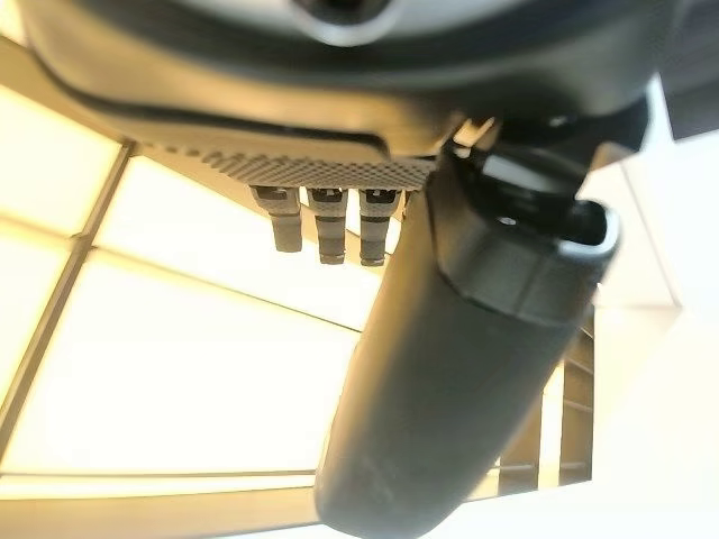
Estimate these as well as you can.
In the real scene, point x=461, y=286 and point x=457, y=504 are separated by six centimetres, point to point.
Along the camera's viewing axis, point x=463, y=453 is seven centimetres out.
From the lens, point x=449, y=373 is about six centimetres away.
